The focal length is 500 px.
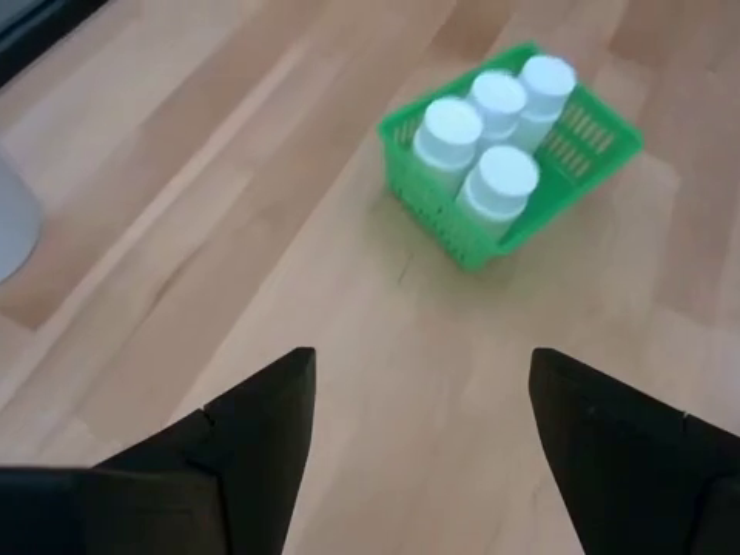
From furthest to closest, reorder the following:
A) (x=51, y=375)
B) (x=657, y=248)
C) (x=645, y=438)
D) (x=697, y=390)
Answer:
(x=657, y=248)
(x=697, y=390)
(x=51, y=375)
(x=645, y=438)

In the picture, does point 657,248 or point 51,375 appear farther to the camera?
point 657,248

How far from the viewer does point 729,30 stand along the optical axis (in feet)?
1.682

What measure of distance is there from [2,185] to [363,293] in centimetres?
21.5

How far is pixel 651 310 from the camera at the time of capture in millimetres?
350

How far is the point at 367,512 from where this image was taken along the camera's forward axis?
0.879 ft

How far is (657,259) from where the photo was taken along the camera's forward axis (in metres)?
0.370

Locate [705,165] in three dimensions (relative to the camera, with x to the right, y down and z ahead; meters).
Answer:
(0.281, -0.094, 0.420)

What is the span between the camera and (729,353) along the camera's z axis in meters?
0.344

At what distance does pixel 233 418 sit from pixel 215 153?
1.042 ft

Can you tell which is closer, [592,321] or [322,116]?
[592,321]

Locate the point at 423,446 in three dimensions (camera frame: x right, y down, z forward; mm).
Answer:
(31, 98, 288)

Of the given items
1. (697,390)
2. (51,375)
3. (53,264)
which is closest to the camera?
(51,375)

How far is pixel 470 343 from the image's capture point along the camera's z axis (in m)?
0.320

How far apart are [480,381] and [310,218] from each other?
15.6 centimetres

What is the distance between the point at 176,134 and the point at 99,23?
13.1 centimetres

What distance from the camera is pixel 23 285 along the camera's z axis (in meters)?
0.295

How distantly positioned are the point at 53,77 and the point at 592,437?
43.0 centimetres

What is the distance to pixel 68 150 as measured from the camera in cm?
34.0

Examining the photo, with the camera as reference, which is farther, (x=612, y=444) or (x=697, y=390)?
(x=697, y=390)

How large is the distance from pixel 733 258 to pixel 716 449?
0.397 m

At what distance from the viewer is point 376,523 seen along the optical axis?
0.266 meters

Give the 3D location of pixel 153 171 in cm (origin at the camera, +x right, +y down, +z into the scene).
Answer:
(-15.0, -7.3, 34.2)
